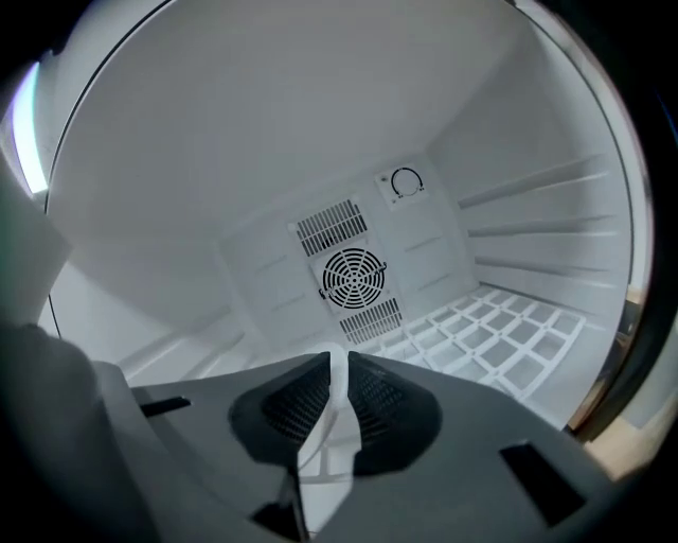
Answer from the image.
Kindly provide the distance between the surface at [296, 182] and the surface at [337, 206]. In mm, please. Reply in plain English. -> 60 mm or so.
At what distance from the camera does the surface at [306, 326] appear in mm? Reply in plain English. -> Depth: 226 mm.
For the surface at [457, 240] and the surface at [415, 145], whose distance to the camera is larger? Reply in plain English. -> Farther: the surface at [457, 240]
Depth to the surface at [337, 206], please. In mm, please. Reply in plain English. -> Roughly 200 mm from the viewpoint.
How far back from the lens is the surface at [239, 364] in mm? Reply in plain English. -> Depth: 173 mm.
